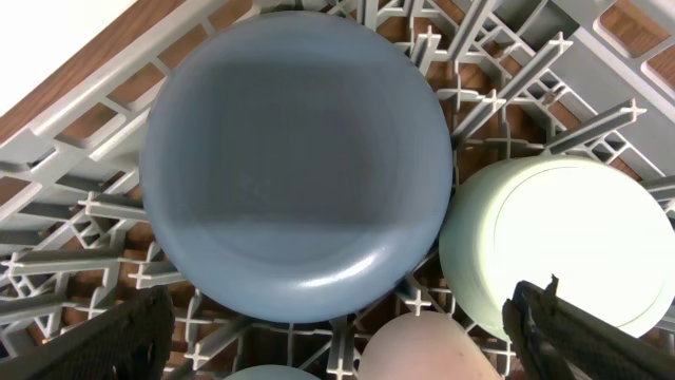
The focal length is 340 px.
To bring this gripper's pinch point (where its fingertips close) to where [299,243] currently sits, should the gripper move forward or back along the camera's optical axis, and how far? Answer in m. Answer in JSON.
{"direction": "forward", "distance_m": 0.081}

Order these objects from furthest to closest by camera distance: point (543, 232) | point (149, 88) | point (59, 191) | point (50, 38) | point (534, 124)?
1. point (50, 38)
2. point (534, 124)
3. point (59, 191)
4. point (149, 88)
5. point (543, 232)

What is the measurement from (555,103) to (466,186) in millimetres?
132

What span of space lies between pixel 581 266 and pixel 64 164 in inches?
12.36

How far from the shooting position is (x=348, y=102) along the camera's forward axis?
182 millimetres

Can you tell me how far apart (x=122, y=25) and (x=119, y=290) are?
9.39 inches

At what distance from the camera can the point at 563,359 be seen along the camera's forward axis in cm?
6.7

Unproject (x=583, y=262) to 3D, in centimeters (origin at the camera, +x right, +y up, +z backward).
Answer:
(12.5, -3.7, -17.0)

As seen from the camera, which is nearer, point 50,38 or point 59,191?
point 59,191

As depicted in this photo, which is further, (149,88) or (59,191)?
(59,191)

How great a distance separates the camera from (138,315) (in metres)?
0.082

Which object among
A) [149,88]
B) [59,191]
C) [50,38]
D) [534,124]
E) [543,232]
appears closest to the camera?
[543,232]

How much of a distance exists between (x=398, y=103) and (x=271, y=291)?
0.120 metres

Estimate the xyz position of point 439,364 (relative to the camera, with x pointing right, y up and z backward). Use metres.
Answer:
(0.053, -0.088, -0.171)

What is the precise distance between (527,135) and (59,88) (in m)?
0.410

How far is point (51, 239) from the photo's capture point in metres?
0.269

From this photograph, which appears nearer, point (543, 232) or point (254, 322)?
point (543, 232)

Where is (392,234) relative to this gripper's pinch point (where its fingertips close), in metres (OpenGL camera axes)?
(0.031, 0.011, -0.084)

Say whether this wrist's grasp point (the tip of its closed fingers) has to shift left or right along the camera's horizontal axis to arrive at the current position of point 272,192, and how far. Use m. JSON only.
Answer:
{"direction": "left", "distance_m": 0.032}

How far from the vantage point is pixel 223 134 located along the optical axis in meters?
0.182

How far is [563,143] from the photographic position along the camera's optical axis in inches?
9.64

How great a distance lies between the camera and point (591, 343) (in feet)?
0.205

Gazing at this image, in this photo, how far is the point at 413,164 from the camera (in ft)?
0.593

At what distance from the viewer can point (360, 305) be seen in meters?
0.191

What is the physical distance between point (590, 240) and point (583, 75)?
14.2 centimetres

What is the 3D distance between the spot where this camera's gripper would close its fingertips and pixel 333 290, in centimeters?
8.7

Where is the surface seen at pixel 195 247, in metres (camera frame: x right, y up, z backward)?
(-0.073, -0.031, -0.181)
